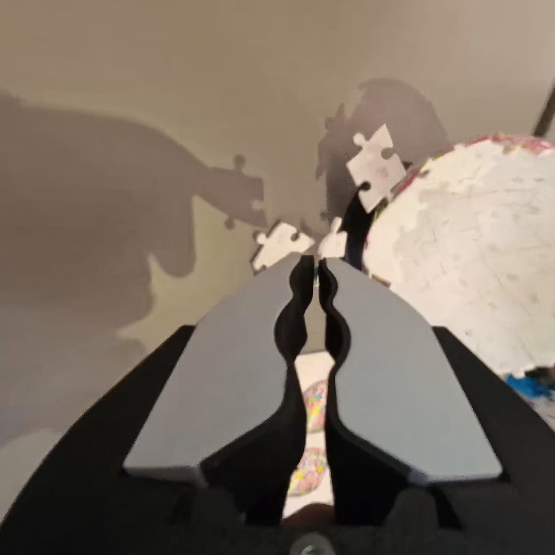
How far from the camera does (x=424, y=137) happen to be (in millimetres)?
243

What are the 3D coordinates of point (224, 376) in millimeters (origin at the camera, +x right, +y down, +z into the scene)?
(-10, 21, 81)

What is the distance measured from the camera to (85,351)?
183 millimetres

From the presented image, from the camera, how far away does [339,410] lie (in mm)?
71

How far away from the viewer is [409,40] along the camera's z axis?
0.701 ft

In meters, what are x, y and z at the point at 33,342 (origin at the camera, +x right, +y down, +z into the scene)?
(-0.100, 0.028, 0.172)

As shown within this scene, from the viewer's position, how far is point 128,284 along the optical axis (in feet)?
0.600

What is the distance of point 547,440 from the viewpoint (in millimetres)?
62

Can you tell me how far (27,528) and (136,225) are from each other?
0.440 feet

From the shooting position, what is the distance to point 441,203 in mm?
248

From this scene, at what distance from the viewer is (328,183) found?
0.716 feet

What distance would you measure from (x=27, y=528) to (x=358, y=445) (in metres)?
0.051

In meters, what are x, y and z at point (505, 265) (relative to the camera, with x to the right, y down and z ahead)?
(0.153, -0.008, 0.241)

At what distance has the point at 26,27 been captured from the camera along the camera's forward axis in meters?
0.139
